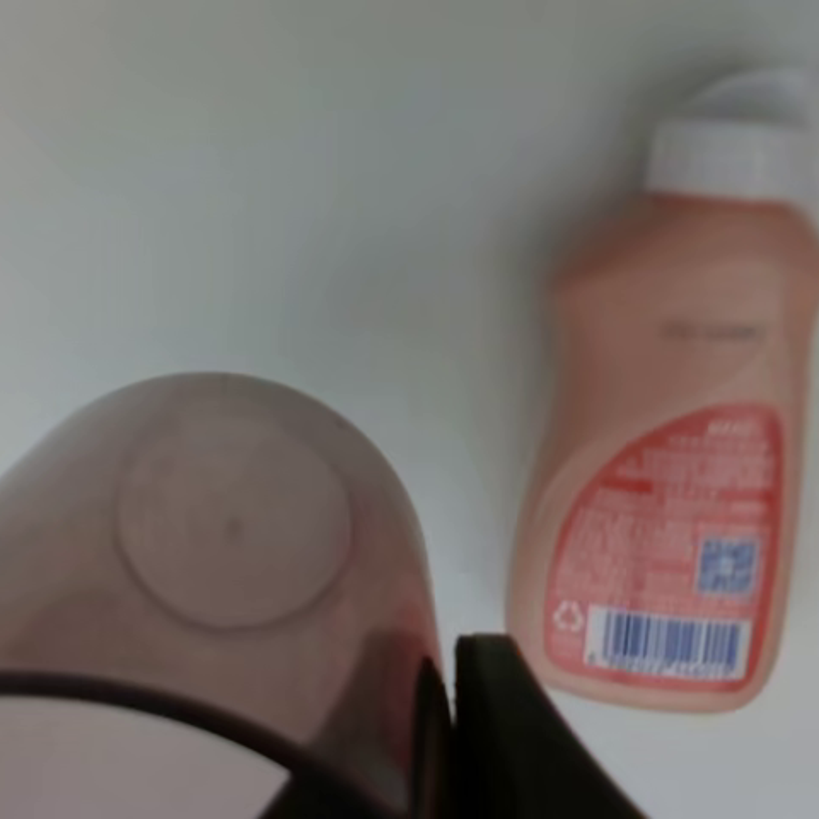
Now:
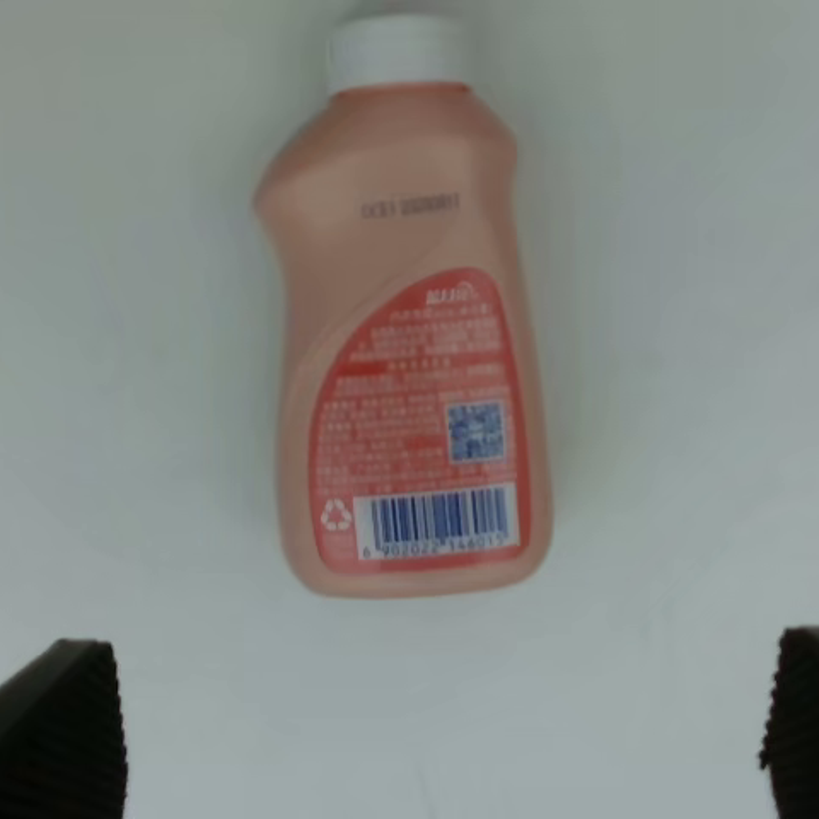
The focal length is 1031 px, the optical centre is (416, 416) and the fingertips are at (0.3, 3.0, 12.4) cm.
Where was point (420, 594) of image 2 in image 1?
[635, 705]
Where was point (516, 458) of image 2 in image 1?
[759, 598]
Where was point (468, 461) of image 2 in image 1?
[712, 593]
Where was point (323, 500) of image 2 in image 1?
[559, 600]
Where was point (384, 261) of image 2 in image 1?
[674, 384]
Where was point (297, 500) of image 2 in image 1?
[532, 592]
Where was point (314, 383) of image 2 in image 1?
[574, 486]
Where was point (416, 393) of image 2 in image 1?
[675, 518]
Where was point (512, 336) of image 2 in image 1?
[784, 476]
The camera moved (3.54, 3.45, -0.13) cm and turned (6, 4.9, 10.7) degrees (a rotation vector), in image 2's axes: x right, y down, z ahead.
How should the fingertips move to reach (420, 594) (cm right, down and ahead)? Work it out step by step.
Match in image 1: (635, 705)
Lens distortion: small
Without the rotation = (635, 705) rotated by (-6, -4.9, -10.7) degrees = (611, 780)
Disparity in x = 611 - 420 = 191 px
Pixels from centre = 611 - 416 = 195 px
Depth = (focal length · move right - pixels from centre · move ahead) / disparity = (1031 · 3.54 - 195 · (-0.13)) / 191 = (3649.74 - (-25.35)) / 191 = 3675.09 / 191 = 19.2 cm
Right of the camera = (x - centre x) · depth / focal length = (420 - 416) · 19.2 / 1031 = 0.1 cm
Down from the camera = (y - centre y) · depth / focal length = (594 - 416) · 19.2 / 1031 = 3.3 cm
From the fingertips = (right, down, depth) - fingertips = (0.1, 3.3, 19.2) - (0.3, 3.0, 12.4) = (-0.2, 0.3, 6.8) cm
If I closed now, would that point be between the fingertips? no
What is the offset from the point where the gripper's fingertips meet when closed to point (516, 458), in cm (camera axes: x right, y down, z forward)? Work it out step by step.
Match in image 1: (759, 598)
Lens distortion: small
Without the rotation = (759, 598) rotated by (-6, -4.9, -10.7) degrees = (707, 646)
Disparity in x = 707 - 516 = 191 px
Pixels from centre = 707 - 416 = 291 px
Depth = (focal length · move right - pixels from centre · move ahead) / disparity = (1031 · 3.54 - 291 · (-0.13)) / 191 = (3649.74 - (-37.83)) / 191 = 3687.57 / 191 = 19.3 cm
Right of the camera = (x - centre x) · depth / focal length = (516 - 416) · 19.3 / 1031 = 1.9 cm
Down from the camera = (y - centre y) · depth / focal length = (458 - 416) · 19.3 / 1031 = 0.8 cm
From the fingertips = (right, down, depth) - fingertips = (1.9, 0.8, 19.3) - (0.3, 3.0, 12.4) = (1.6, -2.2, 6.9) cm
If I closed now, would that point be between the fingertips? no
